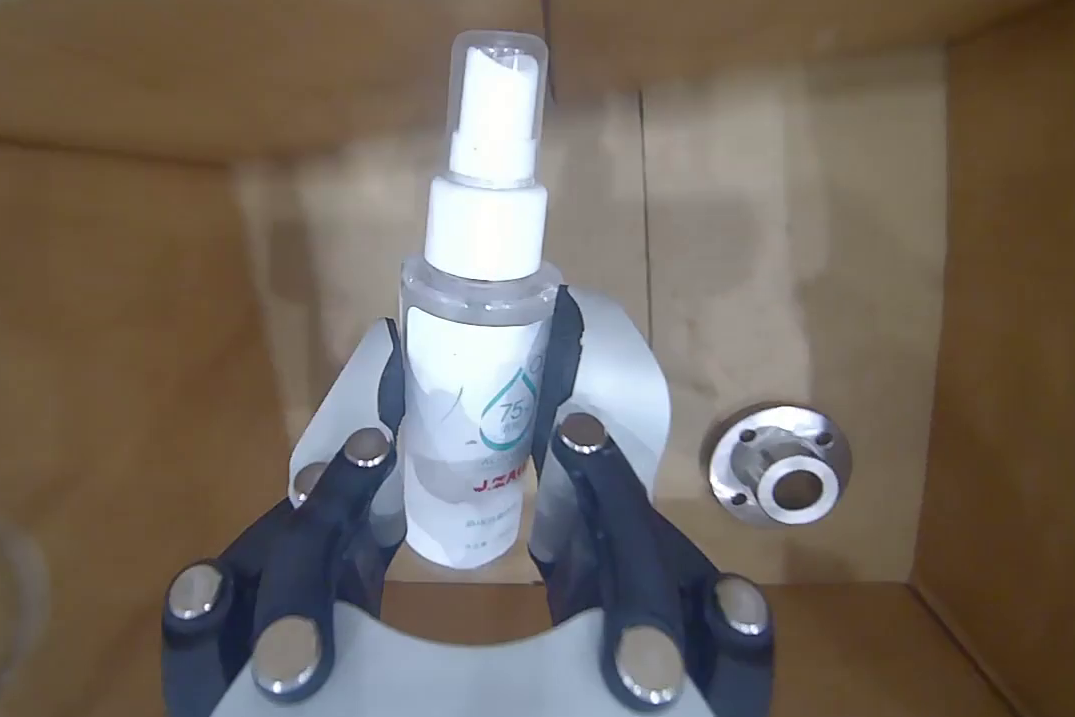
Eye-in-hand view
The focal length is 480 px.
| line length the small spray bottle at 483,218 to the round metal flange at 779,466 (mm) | 158 |
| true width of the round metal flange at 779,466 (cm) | 6 |
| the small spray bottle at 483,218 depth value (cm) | 10 |
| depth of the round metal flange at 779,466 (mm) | 179 |
